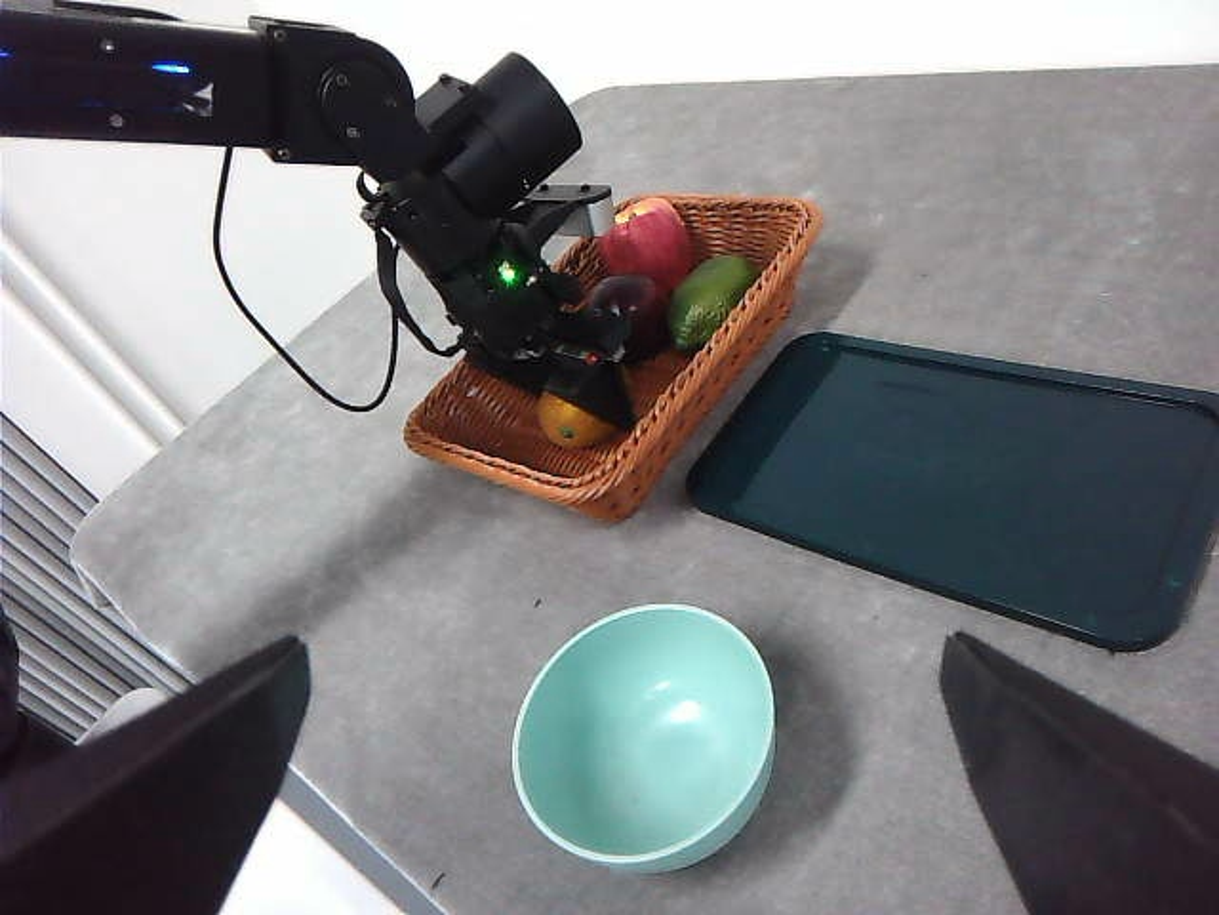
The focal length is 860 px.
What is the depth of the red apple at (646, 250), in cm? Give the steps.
Actual size ≈ 5.8 cm
Edge pixels: (623, 273), (679, 218)
Apparent size = √((679 − 623)² + (273 − 218)²) = 78 px
Depth = focal length × actual size ÷ apparent size = 860 × 5.8 ÷ 78 = 63.9 cm
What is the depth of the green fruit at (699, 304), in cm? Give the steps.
Actual size ≈ 7.2 cm
Edge pixels: (673, 337), (738, 257)
Apparent size = √((738 − 673)² + (337 − 257)²) = 103 px
Depth = focal length × actual size ÷ apparent size = 860 × 7.2 ÷ 103 = 60.1 cm
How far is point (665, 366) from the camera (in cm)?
61.5
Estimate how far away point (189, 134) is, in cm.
37.8
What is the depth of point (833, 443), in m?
0.52
